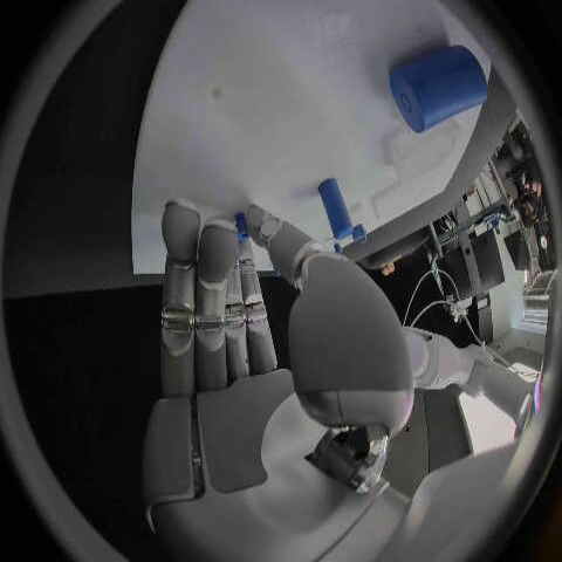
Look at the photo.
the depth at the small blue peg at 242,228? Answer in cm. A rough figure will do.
12 centimeters
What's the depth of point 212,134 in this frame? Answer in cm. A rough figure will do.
7 centimeters
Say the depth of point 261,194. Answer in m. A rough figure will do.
0.13 meters
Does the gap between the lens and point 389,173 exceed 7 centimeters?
Yes
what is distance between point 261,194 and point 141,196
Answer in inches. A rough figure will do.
4 inches
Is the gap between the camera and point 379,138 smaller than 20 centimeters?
Yes
